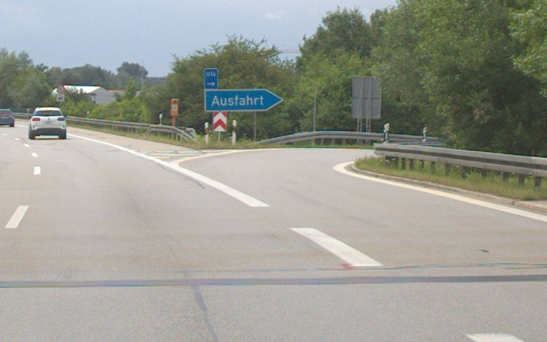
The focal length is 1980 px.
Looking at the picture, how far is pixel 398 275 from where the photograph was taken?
1887cm

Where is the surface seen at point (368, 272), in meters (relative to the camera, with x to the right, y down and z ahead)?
(0.93, 0.99, 19.49)

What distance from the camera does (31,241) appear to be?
78.3 feet

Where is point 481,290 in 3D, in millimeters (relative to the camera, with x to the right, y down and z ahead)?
(1811, 1032, 17436)

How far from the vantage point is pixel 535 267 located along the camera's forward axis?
63.9 feet

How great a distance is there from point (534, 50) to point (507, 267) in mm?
28389

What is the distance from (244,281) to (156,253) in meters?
3.59

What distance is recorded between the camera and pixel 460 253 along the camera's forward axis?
21.4m

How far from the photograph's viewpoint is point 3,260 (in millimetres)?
20697

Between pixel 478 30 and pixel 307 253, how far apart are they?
3117 centimetres

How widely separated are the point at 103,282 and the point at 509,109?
2929cm

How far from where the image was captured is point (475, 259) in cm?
2057

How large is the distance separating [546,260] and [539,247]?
2.31 m

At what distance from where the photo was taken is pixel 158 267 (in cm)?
1998

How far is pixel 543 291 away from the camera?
17.3 m

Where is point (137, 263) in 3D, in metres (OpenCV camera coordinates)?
(-1.42, 0.96, 20.66)

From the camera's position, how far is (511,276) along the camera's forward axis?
18734 millimetres
